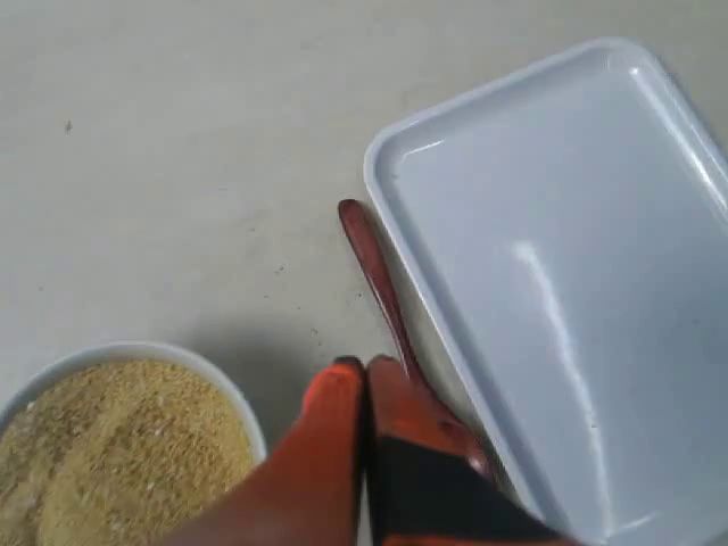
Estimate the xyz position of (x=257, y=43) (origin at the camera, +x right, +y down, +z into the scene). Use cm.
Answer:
(-6.4, -12.5, 34.4)

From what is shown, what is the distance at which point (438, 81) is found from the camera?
34.1 centimetres

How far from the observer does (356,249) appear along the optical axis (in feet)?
1.002

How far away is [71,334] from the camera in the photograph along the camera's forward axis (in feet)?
0.981

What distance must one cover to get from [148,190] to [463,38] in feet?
0.689

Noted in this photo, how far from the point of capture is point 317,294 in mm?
307

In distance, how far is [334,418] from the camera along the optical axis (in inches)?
3.50

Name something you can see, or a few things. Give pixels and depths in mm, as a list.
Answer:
- spoon [374,273]: 300 mm
- bowl [125,438]: 246 mm

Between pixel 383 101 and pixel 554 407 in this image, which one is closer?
pixel 554 407

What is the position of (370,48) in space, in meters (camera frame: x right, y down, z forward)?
(0.005, -0.123, 0.345)

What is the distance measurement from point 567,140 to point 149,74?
250 mm

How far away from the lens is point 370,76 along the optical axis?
34.1 cm

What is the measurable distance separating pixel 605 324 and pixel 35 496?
282 millimetres

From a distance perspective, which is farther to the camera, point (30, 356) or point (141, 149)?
point (141, 149)

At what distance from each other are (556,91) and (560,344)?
14.9 centimetres

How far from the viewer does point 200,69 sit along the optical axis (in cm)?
33.9

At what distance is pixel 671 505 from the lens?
28.0cm
